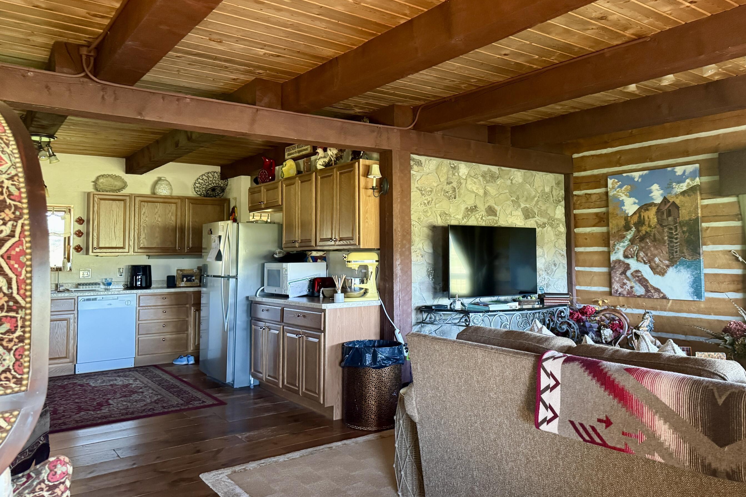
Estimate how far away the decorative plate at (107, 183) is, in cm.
730.4
